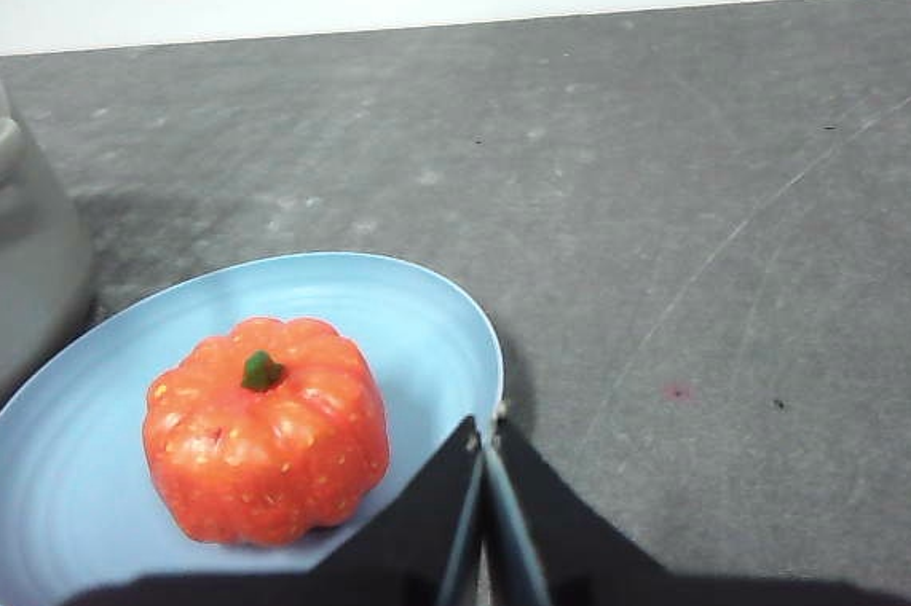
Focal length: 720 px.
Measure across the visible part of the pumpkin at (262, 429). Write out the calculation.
True size: about 7.5 cm
Edges: (225, 335), (304, 533)
Size in the image = sqrt((304 - 225)^2 + (533 - 335)^2) = 213 px
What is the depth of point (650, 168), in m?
0.439
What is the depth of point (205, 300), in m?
0.352
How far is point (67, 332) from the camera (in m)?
0.332
